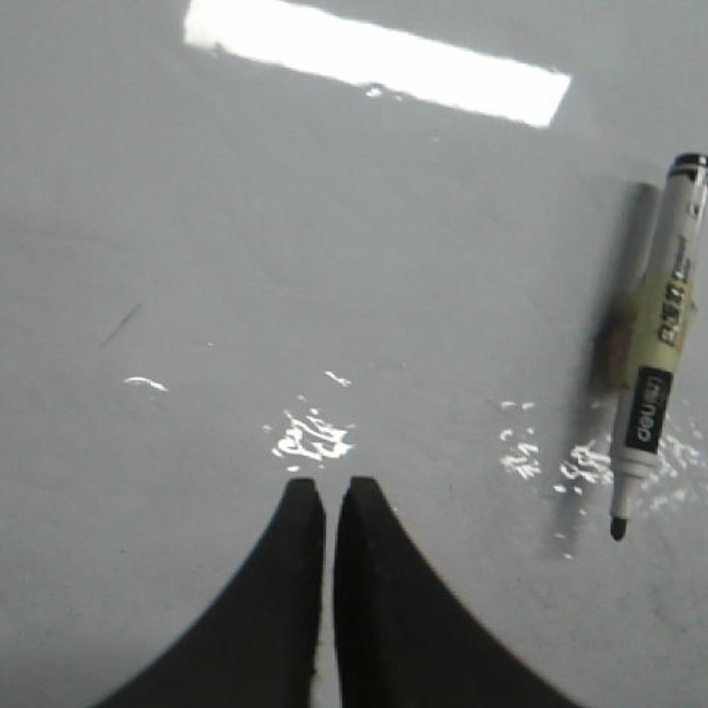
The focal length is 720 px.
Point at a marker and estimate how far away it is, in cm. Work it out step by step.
Pixel: (661, 325)
Opposite edges: (620, 539), (692, 153)
Size in the image = √((692 - 620)² + (539 - 153)²) = 393 px
True size ≈ 13.3 cm
Distance from the camera = focal length × true size / size in the image = 720 × 13.3 / 393 = 24.4 cm
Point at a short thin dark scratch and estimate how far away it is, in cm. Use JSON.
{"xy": [136, 309], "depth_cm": 22.3}
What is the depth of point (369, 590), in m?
0.082
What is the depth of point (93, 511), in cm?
21.6
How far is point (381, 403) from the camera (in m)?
0.245
